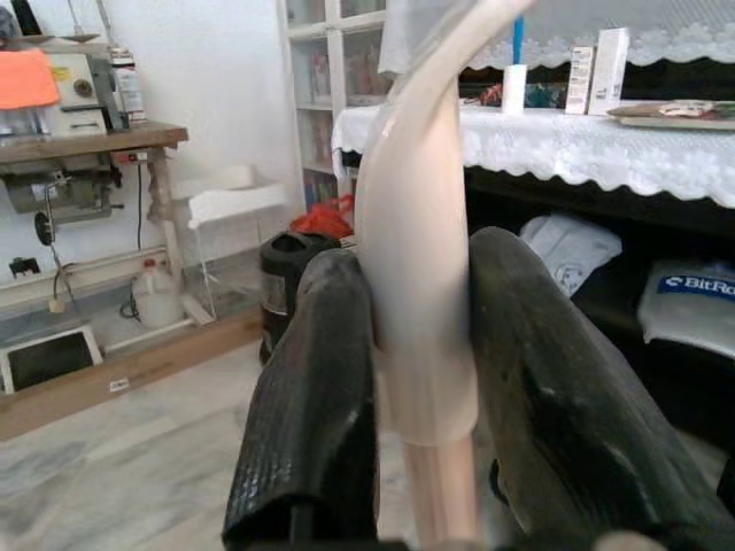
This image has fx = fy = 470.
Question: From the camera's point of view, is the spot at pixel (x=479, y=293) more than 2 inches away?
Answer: yes

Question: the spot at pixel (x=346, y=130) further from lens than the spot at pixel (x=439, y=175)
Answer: yes

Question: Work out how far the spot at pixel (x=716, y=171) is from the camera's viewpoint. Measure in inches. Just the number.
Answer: 25.9

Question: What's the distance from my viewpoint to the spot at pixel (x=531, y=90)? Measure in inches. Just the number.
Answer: 39.7

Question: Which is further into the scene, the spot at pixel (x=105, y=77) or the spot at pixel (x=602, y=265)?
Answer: spot at pixel (x=105, y=77)

